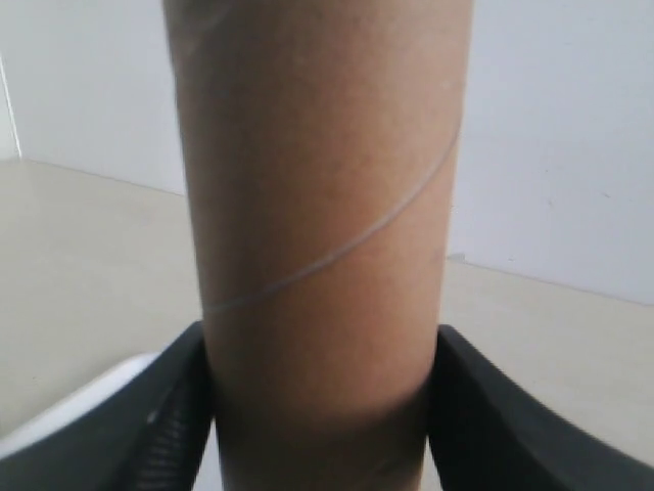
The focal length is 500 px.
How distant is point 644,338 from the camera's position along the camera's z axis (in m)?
0.46

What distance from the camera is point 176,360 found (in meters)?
0.09

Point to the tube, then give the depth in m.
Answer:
[322,205], 0.078 m

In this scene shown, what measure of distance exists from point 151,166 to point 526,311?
0.58 meters

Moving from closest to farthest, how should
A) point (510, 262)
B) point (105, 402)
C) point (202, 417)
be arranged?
point (105, 402), point (202, 417), point (510, 262)

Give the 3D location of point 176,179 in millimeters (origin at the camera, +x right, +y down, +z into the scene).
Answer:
(-228, -70, 771)

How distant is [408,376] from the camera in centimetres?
9.6

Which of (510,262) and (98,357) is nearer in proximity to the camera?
(98,357)

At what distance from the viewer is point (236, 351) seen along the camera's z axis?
0.303 feet

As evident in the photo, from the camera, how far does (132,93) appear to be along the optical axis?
73.9 cm

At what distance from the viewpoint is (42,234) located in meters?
0.66

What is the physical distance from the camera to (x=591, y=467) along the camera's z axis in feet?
0.21

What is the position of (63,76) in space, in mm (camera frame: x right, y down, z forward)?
(-407, -232, 790)

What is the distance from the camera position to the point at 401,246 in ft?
0.28

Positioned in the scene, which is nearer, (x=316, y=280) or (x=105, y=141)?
(x=316, y=280)

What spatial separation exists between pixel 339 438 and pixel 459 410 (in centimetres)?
2.3

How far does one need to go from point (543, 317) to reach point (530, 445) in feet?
1.50
